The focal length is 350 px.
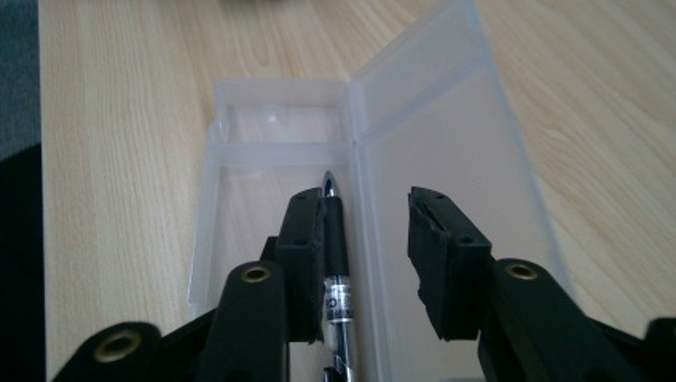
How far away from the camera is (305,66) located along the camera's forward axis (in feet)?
0.71

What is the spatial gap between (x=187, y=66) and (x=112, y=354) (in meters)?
0.19

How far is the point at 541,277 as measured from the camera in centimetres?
6.9

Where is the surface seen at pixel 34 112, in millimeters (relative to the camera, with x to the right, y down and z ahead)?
(-799, -211, 907)

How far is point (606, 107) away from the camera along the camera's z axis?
22.4 centimetres

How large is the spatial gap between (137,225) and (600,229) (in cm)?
23.7

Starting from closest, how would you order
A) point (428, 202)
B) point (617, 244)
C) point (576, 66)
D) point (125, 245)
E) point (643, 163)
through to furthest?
point (428, 202) < point (125, 245) < point (617, 244) < point (643, 163) < point (576, 66)

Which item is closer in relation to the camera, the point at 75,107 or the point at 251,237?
the point at 251,237

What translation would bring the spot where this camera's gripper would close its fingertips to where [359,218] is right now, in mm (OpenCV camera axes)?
(2, 5, 62)

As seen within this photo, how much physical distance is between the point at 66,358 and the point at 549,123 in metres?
0.28

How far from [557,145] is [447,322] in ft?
0.58

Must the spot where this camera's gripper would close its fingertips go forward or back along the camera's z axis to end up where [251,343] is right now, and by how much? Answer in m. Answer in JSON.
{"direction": "back", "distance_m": 0.059}

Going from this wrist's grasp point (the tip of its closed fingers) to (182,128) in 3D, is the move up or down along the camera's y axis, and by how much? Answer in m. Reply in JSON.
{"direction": "up", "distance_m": 0.044}

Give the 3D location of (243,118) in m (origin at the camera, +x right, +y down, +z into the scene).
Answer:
(-0.053, -0.042, 0.196)

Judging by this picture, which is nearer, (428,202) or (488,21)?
(428,202)

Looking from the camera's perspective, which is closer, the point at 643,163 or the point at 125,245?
the point at 125,245

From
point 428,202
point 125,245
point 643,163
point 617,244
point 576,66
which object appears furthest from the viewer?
point 576,66

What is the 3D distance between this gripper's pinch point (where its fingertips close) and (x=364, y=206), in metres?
0.07

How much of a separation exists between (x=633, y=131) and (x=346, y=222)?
19.5 centimetres

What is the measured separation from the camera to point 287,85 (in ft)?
0.66

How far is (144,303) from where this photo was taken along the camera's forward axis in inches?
5.88

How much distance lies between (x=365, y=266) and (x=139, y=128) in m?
0.14

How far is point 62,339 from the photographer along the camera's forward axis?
14.1 cm

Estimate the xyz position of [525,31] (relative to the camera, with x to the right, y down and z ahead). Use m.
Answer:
(0.138, -0.118, 0.251)

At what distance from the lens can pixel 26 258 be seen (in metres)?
0.21

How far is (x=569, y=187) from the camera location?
0.639 feet

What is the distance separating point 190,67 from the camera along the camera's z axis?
210 millimetres
